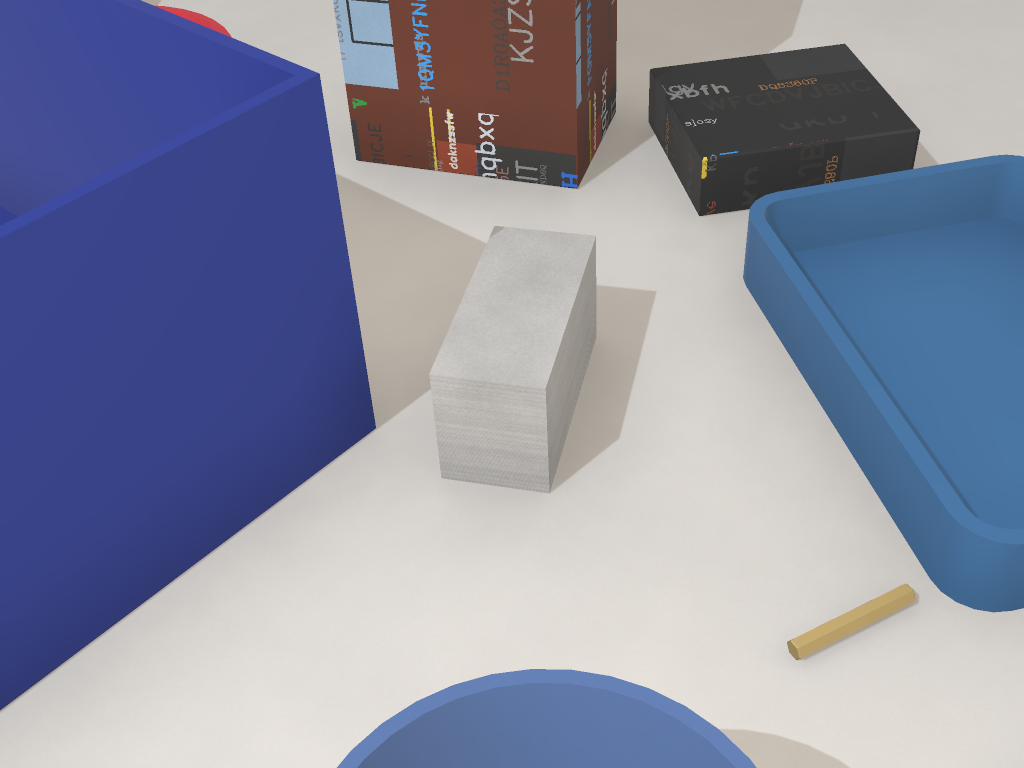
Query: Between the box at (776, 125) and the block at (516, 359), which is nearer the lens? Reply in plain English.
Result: The block is closer to the camera.
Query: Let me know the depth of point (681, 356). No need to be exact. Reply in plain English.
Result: It's roughly 41 cm from the lens.
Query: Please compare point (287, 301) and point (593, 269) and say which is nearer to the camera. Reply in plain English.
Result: It looks like point (287, 301) is nearer.
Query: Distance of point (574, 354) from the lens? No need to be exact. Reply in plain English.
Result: It's about 38 cm away.
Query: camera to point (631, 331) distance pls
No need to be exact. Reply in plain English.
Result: That's 42 cm.
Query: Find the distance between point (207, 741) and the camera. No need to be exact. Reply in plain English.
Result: I'd say 31 cm.
